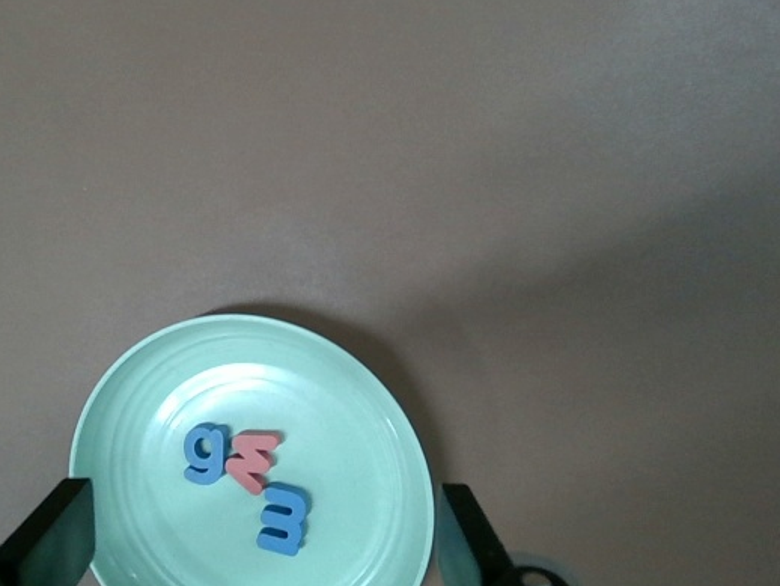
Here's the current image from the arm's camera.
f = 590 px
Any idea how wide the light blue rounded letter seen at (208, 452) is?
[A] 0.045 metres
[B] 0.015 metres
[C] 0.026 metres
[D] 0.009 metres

C

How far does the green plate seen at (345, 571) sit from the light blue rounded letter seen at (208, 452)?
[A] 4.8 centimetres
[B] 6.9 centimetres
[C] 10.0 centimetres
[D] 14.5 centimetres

C

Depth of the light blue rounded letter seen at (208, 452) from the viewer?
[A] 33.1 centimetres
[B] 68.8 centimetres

A

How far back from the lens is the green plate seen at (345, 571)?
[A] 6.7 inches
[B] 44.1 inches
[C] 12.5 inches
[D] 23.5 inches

C

